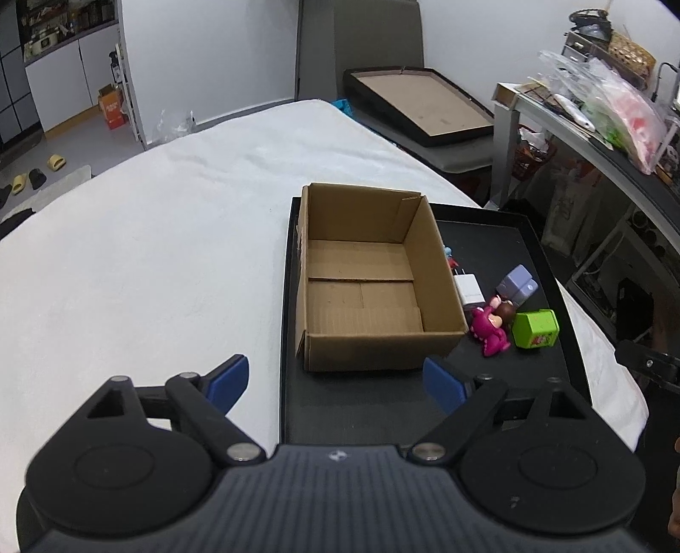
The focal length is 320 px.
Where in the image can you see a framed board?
(421, 102)

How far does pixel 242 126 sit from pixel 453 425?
2.469ft

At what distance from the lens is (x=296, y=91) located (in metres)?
1.641

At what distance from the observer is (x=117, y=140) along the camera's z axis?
1453 millimetres

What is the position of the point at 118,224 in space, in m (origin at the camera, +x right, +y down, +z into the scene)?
(-0.381, -0.102, 0.453)

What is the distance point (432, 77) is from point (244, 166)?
32.21 inches

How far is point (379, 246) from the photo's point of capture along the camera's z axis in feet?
1.442

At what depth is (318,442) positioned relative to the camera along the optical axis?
297 millimetres

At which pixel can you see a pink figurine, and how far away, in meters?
(489, 330), 0.366 meters

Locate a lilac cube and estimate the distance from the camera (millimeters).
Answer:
[517,284], 392 millimeters

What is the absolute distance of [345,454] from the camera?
2.31 inches

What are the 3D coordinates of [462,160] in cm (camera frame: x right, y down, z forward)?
(31.2, -30.3, 69.8)

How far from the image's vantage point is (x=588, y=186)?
0.571 metres

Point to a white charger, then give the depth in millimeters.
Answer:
(468, 289), 405 millimeters

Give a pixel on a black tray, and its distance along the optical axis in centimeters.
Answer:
(528, 367), 36.6 centimeters

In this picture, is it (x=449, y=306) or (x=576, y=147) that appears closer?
(x=449, y=306)

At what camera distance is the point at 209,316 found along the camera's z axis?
371 millimetres

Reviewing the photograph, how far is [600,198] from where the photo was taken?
0.567m

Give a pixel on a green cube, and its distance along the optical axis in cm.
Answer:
(534, 329), 35.0 cm

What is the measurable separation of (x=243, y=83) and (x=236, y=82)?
0.048m

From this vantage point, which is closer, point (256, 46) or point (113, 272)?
point (113, 272)

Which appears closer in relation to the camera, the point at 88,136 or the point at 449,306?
the point at 449,306

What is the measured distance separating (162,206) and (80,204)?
0.224 metres
